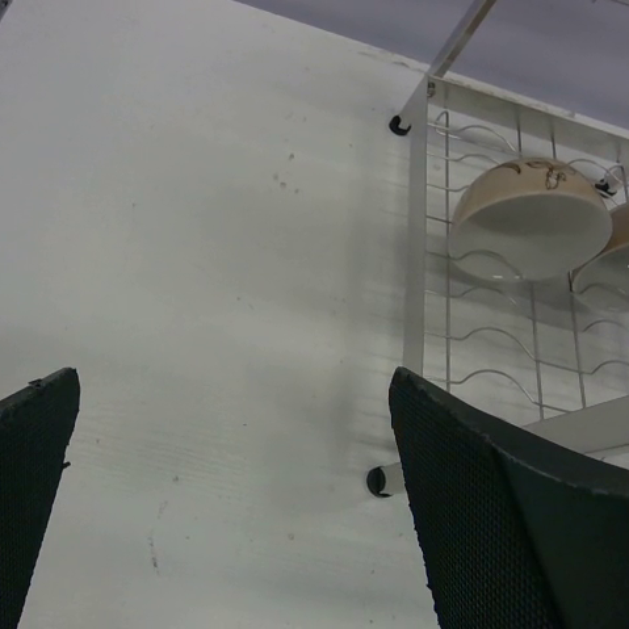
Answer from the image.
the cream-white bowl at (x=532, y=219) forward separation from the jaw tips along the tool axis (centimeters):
23
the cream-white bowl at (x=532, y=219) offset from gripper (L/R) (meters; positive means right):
0.22
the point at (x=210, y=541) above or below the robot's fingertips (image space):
below
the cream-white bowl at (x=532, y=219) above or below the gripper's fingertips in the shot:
above
